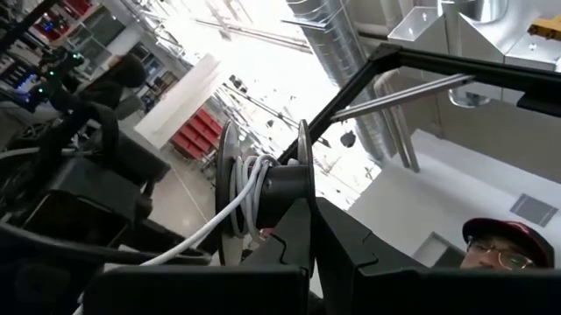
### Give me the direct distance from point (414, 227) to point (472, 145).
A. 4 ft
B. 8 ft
A. 4 ft

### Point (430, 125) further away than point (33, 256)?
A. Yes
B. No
A. Yes

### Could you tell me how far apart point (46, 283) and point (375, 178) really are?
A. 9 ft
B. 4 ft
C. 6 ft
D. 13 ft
D. 13 ft

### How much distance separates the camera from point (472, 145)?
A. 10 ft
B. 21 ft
A. 10 ft

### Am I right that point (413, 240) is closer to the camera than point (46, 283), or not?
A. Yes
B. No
B. No

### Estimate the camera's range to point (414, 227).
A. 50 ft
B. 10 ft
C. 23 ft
B. 10 ft

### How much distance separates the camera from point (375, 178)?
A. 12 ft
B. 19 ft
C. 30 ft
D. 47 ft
A. 12 ft

